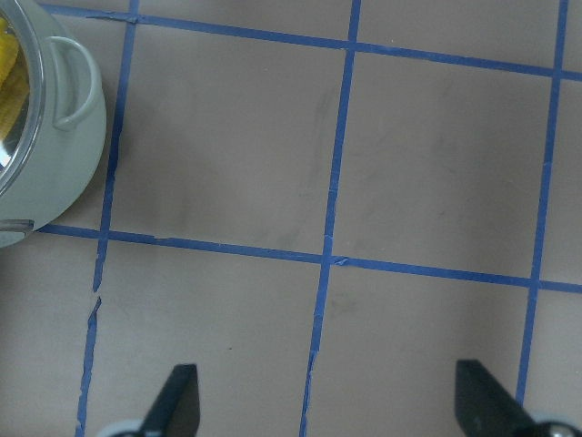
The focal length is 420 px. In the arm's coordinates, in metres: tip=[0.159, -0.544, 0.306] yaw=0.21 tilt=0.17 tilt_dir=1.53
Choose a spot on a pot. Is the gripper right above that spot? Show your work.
Pot: pixel (55, 155)
Where the gripper would land: (295, 289)
Gap right in the image: about -0.204 m
Gap up in the image: about 0.129 m
Image right, in the arm's axes = (cos(yaw), sin(yaw)) = (cos(0.21), sin(0.21)) = (0.978, 0.208)
Image up, in the arm's axes = (-sin(yaw), cos(yaw)) = (-0.208, 0.978)
Move = gap right * image right + gap up * image up = -0.204 * (0.978, 0.208) + 0.129 * (-0.208, 0.978) = (-0.226, 0.084) m
Goal = tip + move = (0.159, -0.544) + (-0.226, 0.084) = (-0.067, -0.460) m
Length of the move = sqrt((-0.226)^2 + 0.084^2) = 0.241 m
Lined up (within 0.02 m)? 0.241 >= 0.02, so no
